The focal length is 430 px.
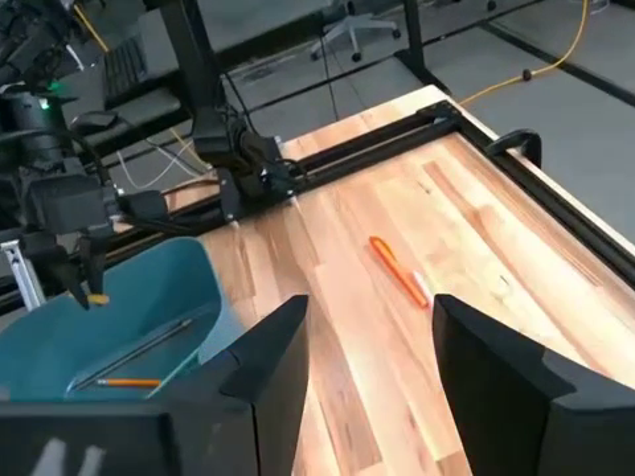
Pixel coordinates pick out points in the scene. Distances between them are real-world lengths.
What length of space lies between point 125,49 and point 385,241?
3.806 ft

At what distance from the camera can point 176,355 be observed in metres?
0.575

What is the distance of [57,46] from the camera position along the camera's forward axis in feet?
1.270

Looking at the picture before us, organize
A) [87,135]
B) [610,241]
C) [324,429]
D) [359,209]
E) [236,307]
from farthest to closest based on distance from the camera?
[87,135], [359,209], [236,307], [610,241], [324,429]

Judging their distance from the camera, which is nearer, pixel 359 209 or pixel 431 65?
pixel 359 209

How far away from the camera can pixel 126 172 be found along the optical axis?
2.962 metres

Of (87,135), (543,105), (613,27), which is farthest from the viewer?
(613,27)

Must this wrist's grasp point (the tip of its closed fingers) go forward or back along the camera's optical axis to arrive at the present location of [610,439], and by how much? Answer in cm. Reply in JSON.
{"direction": "back", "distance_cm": 6.2}

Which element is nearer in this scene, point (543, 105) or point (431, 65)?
point (543, 105)

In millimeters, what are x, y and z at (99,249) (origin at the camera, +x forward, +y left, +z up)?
(421, 209, -11)

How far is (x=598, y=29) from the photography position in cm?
261.0

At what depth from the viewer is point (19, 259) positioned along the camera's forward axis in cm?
68.2

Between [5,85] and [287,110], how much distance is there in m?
2.668

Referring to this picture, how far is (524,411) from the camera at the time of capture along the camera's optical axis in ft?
0.208

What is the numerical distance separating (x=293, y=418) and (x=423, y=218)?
1.882 ft

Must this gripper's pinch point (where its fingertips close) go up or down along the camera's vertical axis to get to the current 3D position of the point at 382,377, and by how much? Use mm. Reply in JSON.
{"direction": "down", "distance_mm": 135}

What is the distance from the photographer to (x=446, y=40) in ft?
10.038

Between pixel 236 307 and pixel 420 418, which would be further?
pixel 236 307

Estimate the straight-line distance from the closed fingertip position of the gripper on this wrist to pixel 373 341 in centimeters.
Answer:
41.3

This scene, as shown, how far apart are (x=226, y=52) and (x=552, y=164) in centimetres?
155.2

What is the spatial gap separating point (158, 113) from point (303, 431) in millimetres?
874

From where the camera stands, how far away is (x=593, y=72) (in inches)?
91.33

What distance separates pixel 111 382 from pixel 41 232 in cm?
25.8

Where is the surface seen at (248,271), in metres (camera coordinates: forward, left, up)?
(0.658, 0.104, -0.051)

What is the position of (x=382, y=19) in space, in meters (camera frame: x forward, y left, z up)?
(3.415, -0.528, 1.754)

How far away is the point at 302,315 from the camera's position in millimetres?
94

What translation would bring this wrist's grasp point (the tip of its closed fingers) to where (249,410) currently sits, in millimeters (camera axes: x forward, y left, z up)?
(-52, 24, -4)
